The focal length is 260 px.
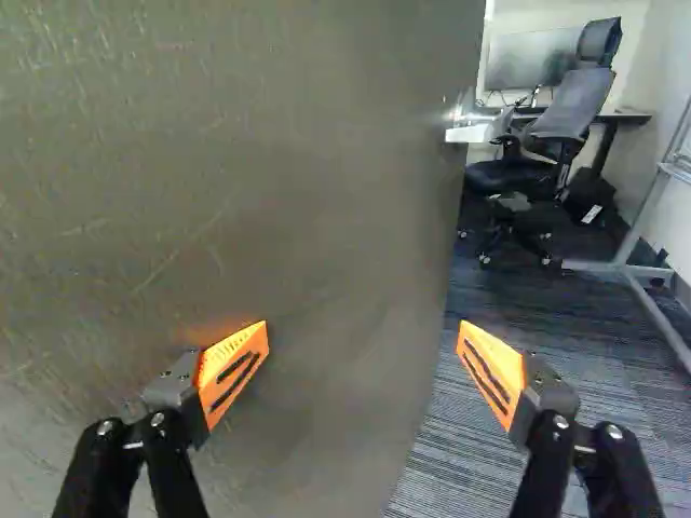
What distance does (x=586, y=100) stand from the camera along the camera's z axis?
1.277m

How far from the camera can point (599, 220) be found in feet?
6.413

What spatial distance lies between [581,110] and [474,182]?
23.39 inches

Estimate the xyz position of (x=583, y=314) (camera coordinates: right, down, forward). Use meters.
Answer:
(1.147, 0.223, 1.279)

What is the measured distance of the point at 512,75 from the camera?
202.7 cm

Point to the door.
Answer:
[271,183]

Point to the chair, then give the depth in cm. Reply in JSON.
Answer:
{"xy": [567, 108], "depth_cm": 138.2}

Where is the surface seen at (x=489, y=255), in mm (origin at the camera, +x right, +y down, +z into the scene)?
(906, -100, 1737)

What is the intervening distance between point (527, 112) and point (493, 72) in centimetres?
43.0

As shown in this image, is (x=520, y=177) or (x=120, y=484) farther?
(x=520, y=177)

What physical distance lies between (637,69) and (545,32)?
735 mm

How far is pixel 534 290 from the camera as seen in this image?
145.6 centimetres

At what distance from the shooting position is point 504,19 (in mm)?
1944

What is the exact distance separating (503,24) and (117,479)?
3.013 meters

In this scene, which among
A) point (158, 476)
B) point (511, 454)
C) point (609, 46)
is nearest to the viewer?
point (158, 476)

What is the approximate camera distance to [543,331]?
122.6cm

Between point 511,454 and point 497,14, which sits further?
point 497,14

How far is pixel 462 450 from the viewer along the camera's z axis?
87.5cm

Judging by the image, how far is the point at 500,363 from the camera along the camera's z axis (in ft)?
0.436

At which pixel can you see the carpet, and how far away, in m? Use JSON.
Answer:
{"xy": [540, 317], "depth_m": 1.297}
